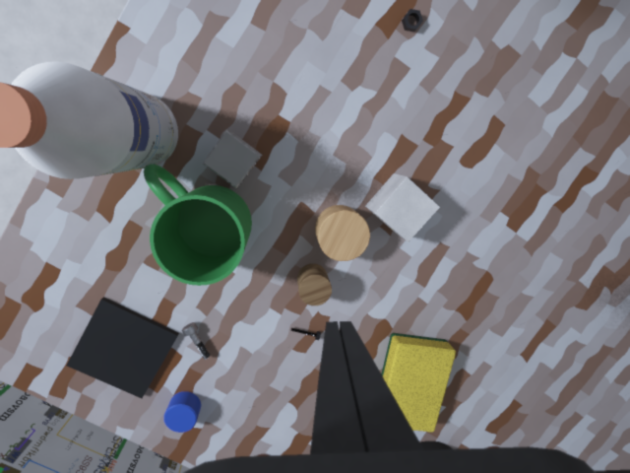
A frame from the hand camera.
[INFO] farther target (the bottle located at <83, 122>, the bolt located at <315, 335>): bolt
[INFO] 3D distance between the cube located at <231, 159> and the bottle located at <83, 122> (inches): 5.5
[INFO] distance camera to the mug located at <197, 230> (inches): 15.3
[INFO] the cylinder located at <342, 233> camera depth (inches): 14.4
[INFO] the cube located at <231, 159> observed depth (inches): 13.5
[INFO] the surface at <0, 288> distance to camera (inches): 15.3
